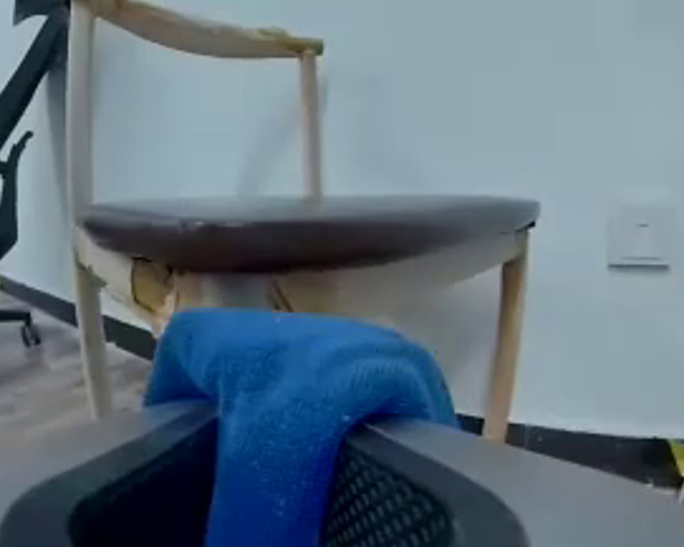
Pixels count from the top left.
(1) Please tell me whether the spot at pixel (135, 444) or the spot at pixel (31, 349) is farther from the camera.
a) the spot at pixel (135, 444) b) the spot at pixel (31, 349)
Solution: b) the spot at pixel (31, 349)
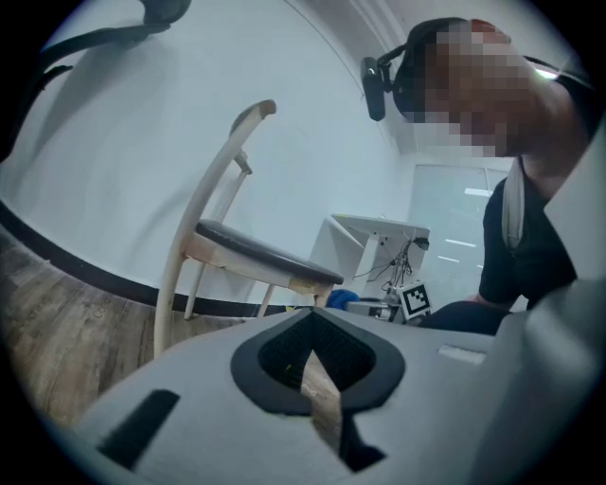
(2) Please tell me whether the curved wooden back rail at (250, 119) or the spot at pixel (321, 212) is farther from the camera.
a) the curved wooden back rail at (250, 119) b) the spot at pixel (321, 212)
Solution: b) the spot at pixel (321, 212)
